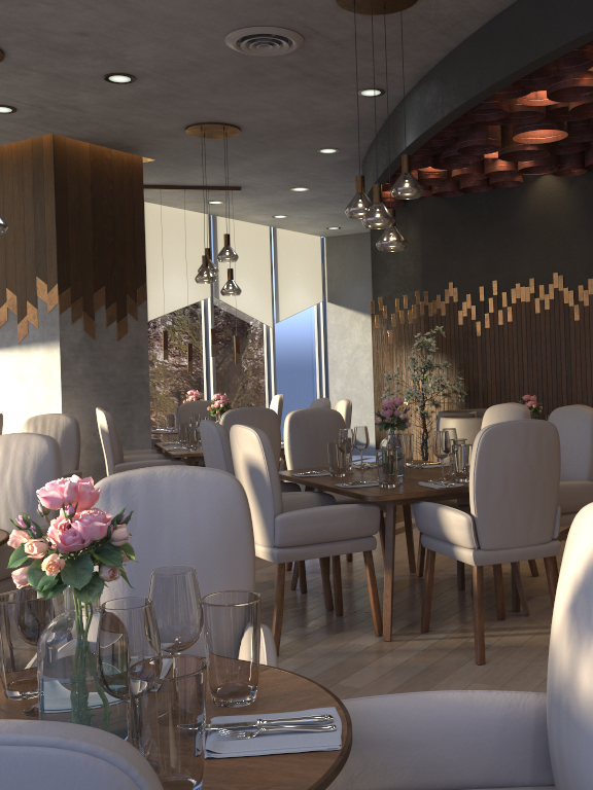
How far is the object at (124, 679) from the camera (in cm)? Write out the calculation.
Edges: (134, 596), (134, 745)
Real size ≈ 21.1 cm
Size in pixels = 745 - 596 = 149 px
Focal length ≈ 910 px
Depth = focal length · real size / size in pixels = 910 · 21.1 / 149 = 128.9 cm
